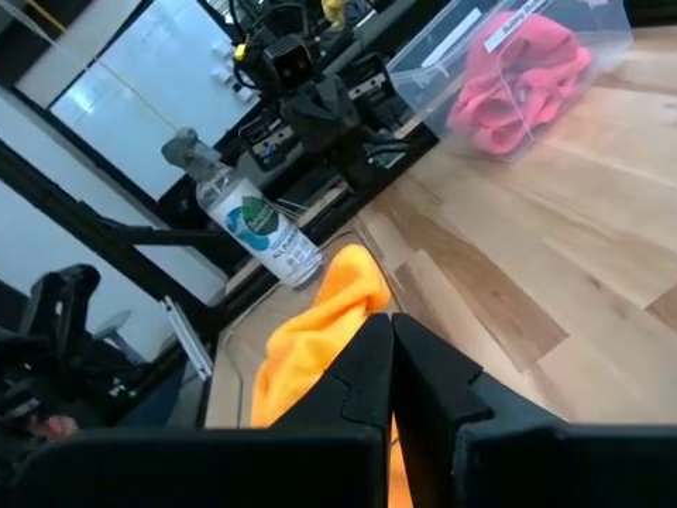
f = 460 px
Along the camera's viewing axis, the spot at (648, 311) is 28.9 cm out.
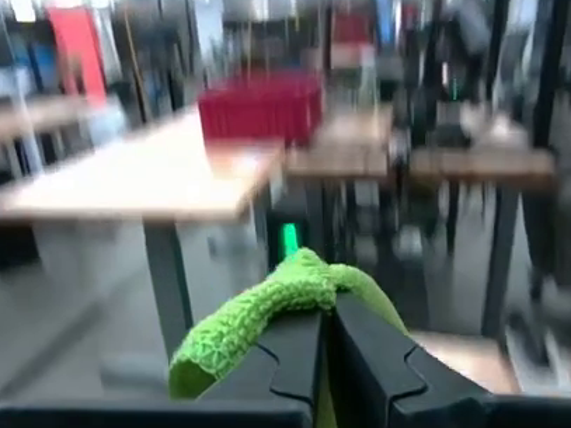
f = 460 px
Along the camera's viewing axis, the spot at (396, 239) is 263.5 cm out.
